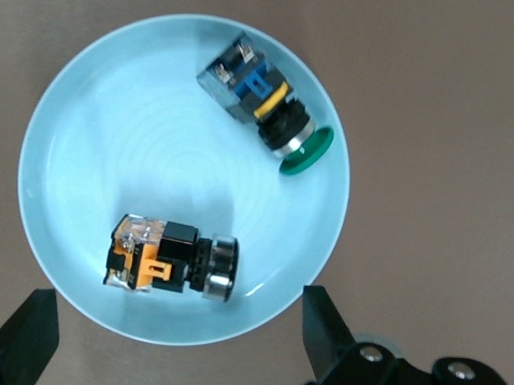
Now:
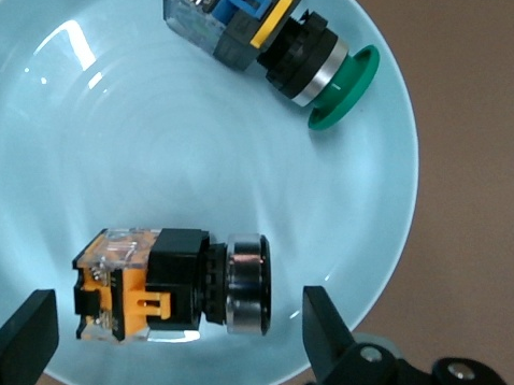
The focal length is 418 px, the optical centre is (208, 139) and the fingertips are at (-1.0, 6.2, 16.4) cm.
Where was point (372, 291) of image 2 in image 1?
[300, 288]
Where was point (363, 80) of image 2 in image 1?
[321, 149]
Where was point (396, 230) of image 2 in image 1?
[323, 250]
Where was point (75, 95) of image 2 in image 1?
[124, 119]
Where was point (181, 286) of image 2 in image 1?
[179, 261]
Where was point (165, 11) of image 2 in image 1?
[199, 75]
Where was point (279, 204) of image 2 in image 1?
[249, 218]
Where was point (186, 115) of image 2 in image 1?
[198, 146]
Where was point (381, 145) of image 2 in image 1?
[324, 192]
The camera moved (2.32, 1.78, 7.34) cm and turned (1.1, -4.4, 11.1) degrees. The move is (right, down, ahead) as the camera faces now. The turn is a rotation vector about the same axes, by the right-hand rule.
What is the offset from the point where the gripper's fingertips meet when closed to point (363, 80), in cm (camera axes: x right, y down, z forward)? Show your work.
Match in image 1: (321, 149)
Lens distortion: small
Without the rotation = (321, 149) rotated by (-1.1, 4.4, -11.1) degrees = (357, 132)
Shift in y = 132 - 80 = 52 px
Pixels from centre = 132 - 139 = -7 px
Depth = (focal length * move down - pixels from centre * move ahead) / shift = (418 * 1.78 - (-7) * 7.34) / 52 = (744.04 - (-51.38)) / 52 = 795.42 / 52 = 15.3 cm
Right of the camera = (x - centre x) * depth / focal length = (363 - 208) * 15.3 / 418 = 5.7 cm
Down from the camera = (y - centre y) * depth / focal length = (80 - 139) * 15.3 / 418 = -2.2 cm
From the fingertips = (right, down, depth) - fingertips = (5.7, -2.2, 15.3) - (-1.0, 6.2, 16.4) = (6.7, -8.4, -1.1) cm
If I closed now, would that point be between the fingertips? no
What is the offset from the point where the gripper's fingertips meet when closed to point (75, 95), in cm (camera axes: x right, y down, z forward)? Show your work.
Match in image 1: (124, 119)
Lens distortion: small
Without the rotation = (124, 119) rotated by (-1.1, 4.4, -11.1) degrees = (155, 140)
Shift in x = 155 - 75 = 80 px
Pixels from centre = 155 - 208 = -53 px
Depth = (focal length * move right - pixels from centre * move ahead) / shift = (418 * 2.32 - (-53) * 7.34) / 80 = (969.76 - (-389.02)) / 80 = 1358.78 / 80 = 17.0 cm
Right of the camera = (x - centre x) * depth / focal length = (75 - 208) * 17.0 / 418 = -5.4 cm
Down from the camera = (y - centre y) * depth / focal length = (95 - 139) * 17.0 / 418 = -1.8 cm
From the fingertips = (right, down, depth) - fingertips = (-5.4, -1.8, 17.0) - (-1.0, 6.2, 16.4) = (-4.4, -8.0, 0.6) cm
If I closed now, would that point be between the fingertips? no
